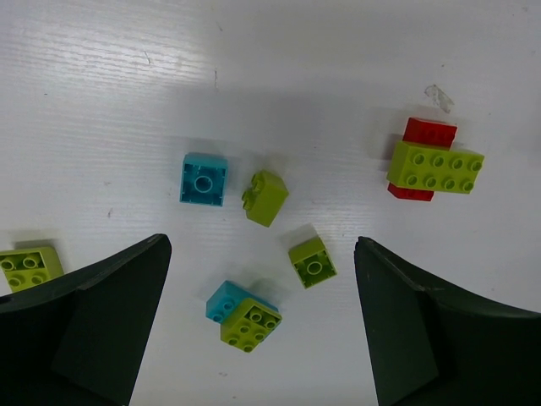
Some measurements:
Prompt: Please state how far the red lego @ (428, 133) has to travel left/right, up/down and forward/back, in directions relative to the camera, to get to the small green brick @ (421, 167).
Response: 1.0 centimeters to the left, then 2.7 centimeters down, then 1.0 centimeters back

Prompt: Based on the image, is the small green brick @ (421, 167) less than 7 centimeters across?
Response: yes

